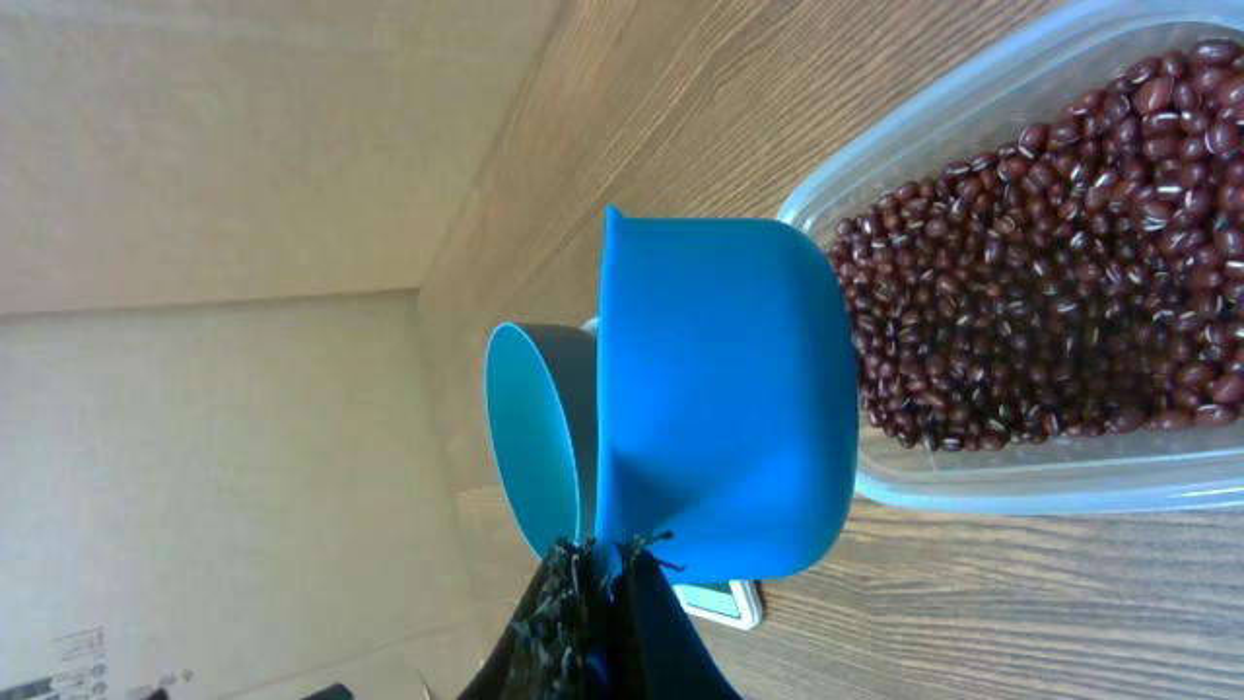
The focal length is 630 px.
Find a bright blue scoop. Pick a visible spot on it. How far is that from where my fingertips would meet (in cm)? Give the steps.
Where the fingertips would meet: at (615, 579), depth ≈ 9.5 cm
Bright blue scoop: at (727, 401), depth ≈ 10.6 cm
Ahead = object depth − fingertip depth = 10.6 − 9.5 = 1.1 cm
Right of the fingertips ≈ 1.9 cm
Down from the fingertips ≈ -2.6 cm
Distance = √(ahead² + right² + down²) = √(1.1² + 1.9² + (-2.6)²) = 3.4 cm
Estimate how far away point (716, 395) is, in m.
0.106
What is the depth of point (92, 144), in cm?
55.1
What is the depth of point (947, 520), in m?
0.268
